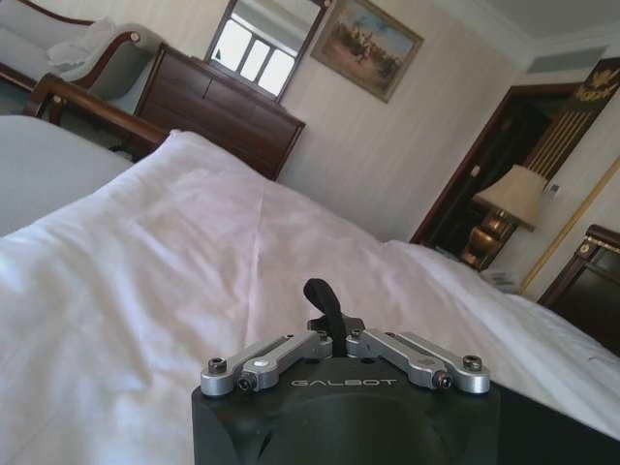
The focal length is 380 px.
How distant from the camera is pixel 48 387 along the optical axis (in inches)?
11.05

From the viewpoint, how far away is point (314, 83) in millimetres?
3270

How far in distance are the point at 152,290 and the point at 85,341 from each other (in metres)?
0.127

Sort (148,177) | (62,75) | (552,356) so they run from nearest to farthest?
(148,177), (552,356), (62,75)

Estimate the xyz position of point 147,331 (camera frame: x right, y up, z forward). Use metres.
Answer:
(-0.170, -0.097, 0.393)

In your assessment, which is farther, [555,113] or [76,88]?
[555,113]

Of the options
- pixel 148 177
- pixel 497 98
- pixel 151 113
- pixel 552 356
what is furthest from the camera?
pixel 497 98

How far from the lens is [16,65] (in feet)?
7.691

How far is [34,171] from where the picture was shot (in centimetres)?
94.7

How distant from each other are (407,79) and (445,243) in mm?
1579

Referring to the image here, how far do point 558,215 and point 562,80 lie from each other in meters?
1.239

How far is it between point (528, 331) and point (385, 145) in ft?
8.732

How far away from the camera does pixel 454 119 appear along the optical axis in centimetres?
353.3

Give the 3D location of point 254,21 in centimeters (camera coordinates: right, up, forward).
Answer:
(-46.1, 171.7, 301.9)

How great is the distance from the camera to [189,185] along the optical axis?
910 millimetres

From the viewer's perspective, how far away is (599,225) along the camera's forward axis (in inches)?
80.59

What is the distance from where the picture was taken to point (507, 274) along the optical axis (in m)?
2.343

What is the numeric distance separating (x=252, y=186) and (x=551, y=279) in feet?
6.415

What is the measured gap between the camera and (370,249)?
1.303 meters

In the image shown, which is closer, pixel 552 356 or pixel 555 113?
pixel 552 356

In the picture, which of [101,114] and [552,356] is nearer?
[552,356]

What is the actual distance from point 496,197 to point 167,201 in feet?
7.250

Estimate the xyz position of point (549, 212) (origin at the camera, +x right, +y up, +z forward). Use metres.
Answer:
(1.535, 0.164, 2.462)
